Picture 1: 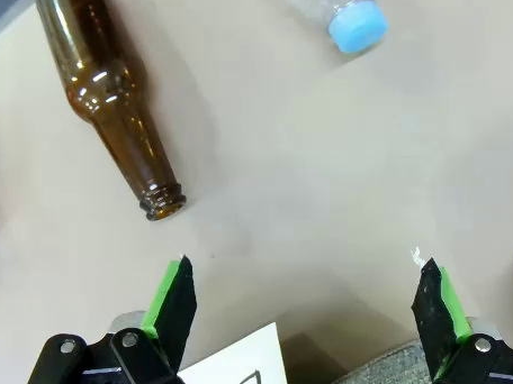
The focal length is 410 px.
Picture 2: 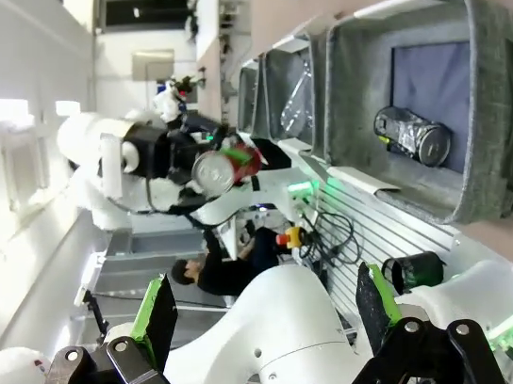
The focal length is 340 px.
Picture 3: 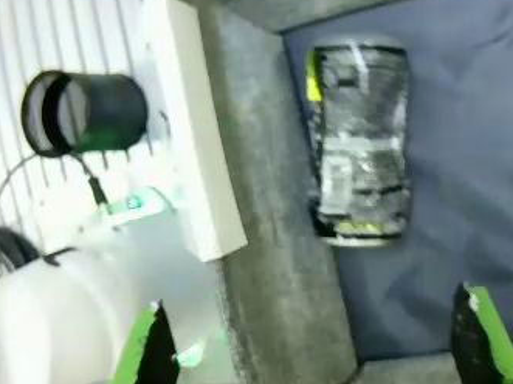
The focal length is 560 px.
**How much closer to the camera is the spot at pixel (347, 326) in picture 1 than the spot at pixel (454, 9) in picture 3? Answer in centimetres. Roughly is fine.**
8 cm.

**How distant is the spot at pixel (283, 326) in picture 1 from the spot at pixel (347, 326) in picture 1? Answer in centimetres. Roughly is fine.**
3 cm.

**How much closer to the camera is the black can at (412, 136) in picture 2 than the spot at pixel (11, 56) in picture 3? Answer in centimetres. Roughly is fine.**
20 cm.

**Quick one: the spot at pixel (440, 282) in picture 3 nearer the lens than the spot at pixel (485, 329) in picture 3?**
Nope.

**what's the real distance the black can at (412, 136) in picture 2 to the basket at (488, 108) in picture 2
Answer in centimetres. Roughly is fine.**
15 cm.

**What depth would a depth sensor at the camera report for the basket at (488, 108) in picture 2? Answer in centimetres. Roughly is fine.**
24 cm.

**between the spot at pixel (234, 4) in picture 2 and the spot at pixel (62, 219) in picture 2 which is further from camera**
The spot at pixel (62, 219) in picture 2.

